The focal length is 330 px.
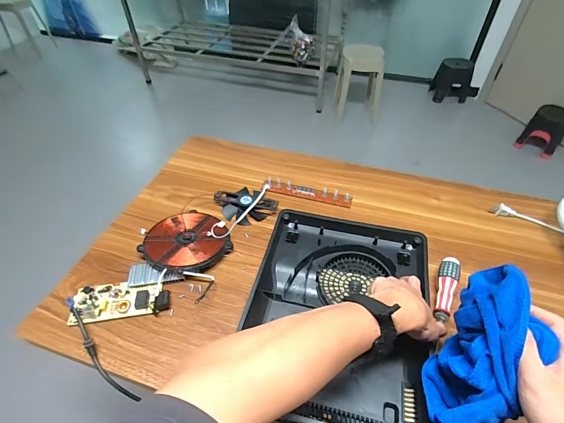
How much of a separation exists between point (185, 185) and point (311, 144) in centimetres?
190.8

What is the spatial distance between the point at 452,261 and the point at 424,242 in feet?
0.188

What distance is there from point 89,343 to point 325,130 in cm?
227.7

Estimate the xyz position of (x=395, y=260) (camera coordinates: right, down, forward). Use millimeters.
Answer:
(203, 88, 583)

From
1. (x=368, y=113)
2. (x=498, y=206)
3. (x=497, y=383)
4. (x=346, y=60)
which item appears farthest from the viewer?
(x=368, y=113)

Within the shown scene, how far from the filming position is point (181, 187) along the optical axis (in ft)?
2.540

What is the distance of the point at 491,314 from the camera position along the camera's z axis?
346mm

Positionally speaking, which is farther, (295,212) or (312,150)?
(312,150)

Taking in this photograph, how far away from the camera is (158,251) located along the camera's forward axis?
60.9cm

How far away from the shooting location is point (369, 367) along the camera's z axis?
463 millimetres

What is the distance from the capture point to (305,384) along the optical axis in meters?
0.246

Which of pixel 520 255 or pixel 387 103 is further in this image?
pixel 387 103

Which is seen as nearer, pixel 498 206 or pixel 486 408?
pixel 486 408

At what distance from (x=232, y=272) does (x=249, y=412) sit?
392mm

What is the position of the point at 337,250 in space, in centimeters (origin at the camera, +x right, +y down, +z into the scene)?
(9.9, 6.9, 58.2)

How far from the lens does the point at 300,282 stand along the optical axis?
0.560 meters

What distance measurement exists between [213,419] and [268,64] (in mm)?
2711

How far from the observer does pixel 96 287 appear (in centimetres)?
58.6

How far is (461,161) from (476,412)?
2351 millimetres

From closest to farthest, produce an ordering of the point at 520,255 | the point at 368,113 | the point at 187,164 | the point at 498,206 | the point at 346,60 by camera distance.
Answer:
the point at 520,255 → the point at 498,206 → the point at 187,164 → the point at 346,60 → the point at 368,113

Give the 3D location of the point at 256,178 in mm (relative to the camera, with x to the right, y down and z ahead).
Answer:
(-64, -82, 809)

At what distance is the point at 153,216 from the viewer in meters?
0.719

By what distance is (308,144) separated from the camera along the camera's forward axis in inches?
101.42
